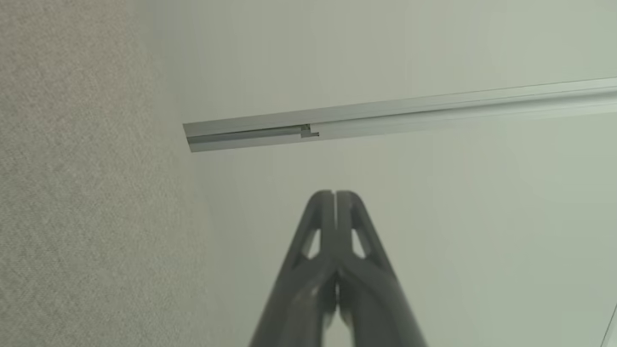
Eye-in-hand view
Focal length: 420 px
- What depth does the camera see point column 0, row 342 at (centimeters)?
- Roughly 17.6 centimeters
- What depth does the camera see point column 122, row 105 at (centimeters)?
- Roughly 30.4 centimeters
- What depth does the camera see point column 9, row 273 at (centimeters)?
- Roughly 18.4 centimeters
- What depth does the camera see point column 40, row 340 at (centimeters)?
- Roughly 19.7 centimeters
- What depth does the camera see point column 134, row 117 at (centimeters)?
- Roughly 32.1 centimeters
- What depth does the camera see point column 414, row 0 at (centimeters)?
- Roughly 56.1 centimeters
